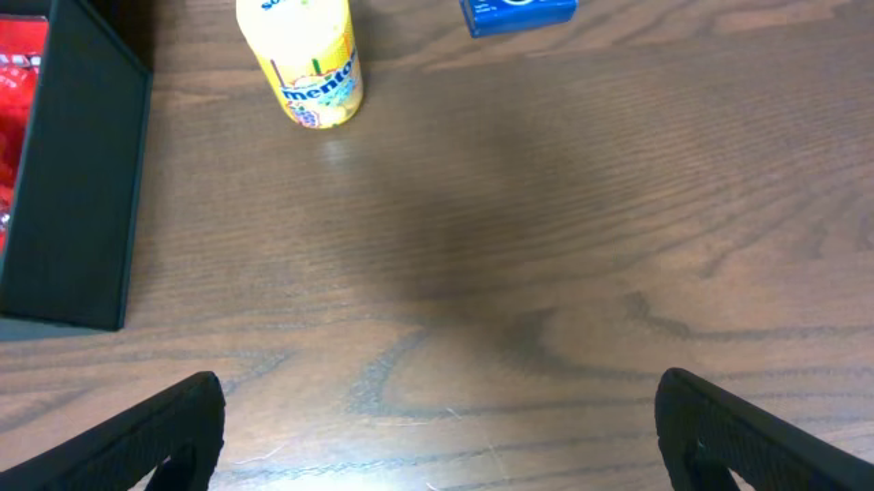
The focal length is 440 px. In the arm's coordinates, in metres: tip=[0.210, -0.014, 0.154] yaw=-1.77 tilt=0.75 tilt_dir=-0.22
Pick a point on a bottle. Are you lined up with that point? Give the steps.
Bottle: pixel (298, 34)
Going straight down, the gripper lands at: (427, 396)
Offset right in the picture ≈ -0.067 m
Offset up in the picture ≈ 0.169 m
Picture right, in the arm's axes = (cos(yaw), sin(yaw)) = (cos(-1.77), sin(-1.77)) = (-0.198, -0.980)
Picture up, in the arm's axes = (-sin(yaw), cos(yaw)) = (0.980, -0.198)
Move = offset right × picture right + offset up × picture up = -0.067 × (-0.198, -0.980) + 0.169 × (0.980, -0.198) = (0.179, 0.032) m
New position = tip + move = (0.210, -0.014) + (0.179, 0.032) = (0.389, 0.018) m
Length of the move = √(0.179² + 0.032²) = 0.182 m
Lined up (within 0.02 m)? 0.182 ≥ 0.02, so no
